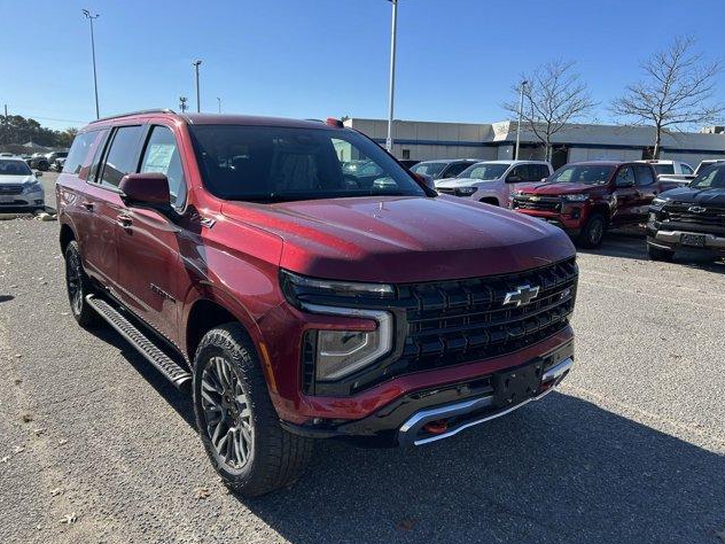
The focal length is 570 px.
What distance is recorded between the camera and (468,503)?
2.91 metres

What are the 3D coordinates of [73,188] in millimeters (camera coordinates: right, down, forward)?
(-2737, -789, 5382)

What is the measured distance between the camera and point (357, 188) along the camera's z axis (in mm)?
3810

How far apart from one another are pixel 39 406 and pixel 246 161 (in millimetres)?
2278

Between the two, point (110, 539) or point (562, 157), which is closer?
point (110, 539)

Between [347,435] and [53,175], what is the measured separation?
4834 centimetres

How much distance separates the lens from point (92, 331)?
562cm

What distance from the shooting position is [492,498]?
2961 millimetres

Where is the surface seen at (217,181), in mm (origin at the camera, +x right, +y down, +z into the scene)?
(-841, -522, 3288)

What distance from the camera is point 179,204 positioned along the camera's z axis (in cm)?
332

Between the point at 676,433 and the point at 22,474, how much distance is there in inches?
156

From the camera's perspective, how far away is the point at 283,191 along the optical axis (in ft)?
11.4

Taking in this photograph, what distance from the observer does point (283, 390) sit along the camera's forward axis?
2.43 meters

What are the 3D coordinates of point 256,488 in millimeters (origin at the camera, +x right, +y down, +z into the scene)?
(-515, 1050, 2751)

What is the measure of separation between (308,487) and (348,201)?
1.62 m

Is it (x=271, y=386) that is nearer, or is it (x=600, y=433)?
(x=271, y=386)

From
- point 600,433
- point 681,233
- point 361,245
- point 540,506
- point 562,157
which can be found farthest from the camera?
point 562,157

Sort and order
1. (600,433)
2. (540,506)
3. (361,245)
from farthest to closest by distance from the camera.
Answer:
(600,433) → (540,506) → (361,245)

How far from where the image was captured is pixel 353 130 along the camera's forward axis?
185 inches

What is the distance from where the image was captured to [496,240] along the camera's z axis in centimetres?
274

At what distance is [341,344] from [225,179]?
1.49 meters

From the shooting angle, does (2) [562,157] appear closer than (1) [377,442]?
No

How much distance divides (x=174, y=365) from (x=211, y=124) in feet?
5.12
